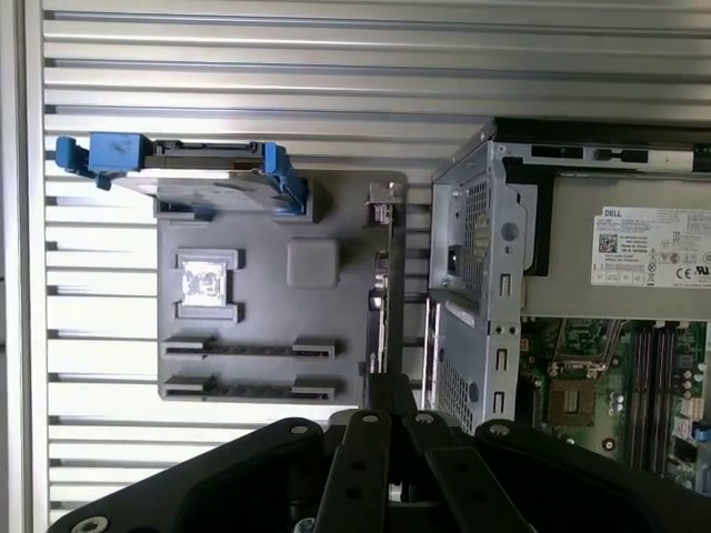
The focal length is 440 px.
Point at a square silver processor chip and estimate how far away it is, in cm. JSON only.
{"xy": [203, 277], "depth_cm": 36.8}
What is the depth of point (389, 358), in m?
0.32
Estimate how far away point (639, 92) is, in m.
0.38
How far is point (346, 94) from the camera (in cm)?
37.9
